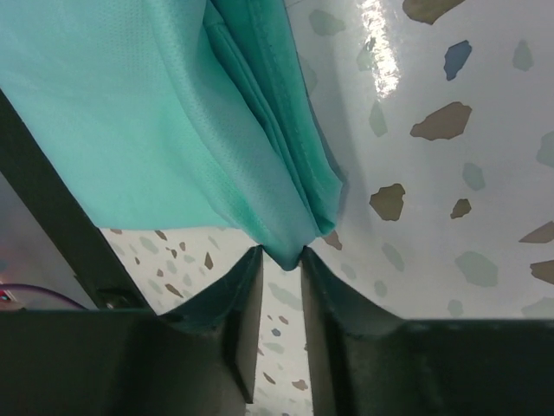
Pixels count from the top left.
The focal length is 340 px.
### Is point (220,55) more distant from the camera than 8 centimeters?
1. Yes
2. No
1. Yes

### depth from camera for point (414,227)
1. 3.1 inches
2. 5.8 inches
2. 5.8 inches

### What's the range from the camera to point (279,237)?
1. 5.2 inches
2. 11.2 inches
1. 5.2 inches

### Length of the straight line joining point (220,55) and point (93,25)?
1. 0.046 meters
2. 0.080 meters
1. 0.046 meters

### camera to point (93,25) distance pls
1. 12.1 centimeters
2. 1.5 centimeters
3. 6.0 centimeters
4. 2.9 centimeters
1. 12.1 centimeters

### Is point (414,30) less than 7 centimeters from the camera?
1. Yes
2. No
2. No

